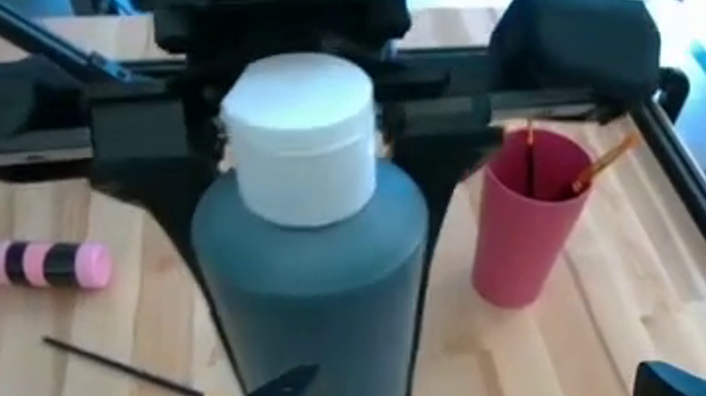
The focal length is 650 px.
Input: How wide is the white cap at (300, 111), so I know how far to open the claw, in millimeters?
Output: 25 millimeters.
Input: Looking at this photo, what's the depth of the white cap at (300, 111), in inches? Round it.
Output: 4 inches.
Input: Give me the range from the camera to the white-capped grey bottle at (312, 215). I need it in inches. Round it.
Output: 5 inches.
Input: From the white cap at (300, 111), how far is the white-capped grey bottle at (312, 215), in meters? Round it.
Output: 0.02 meters.
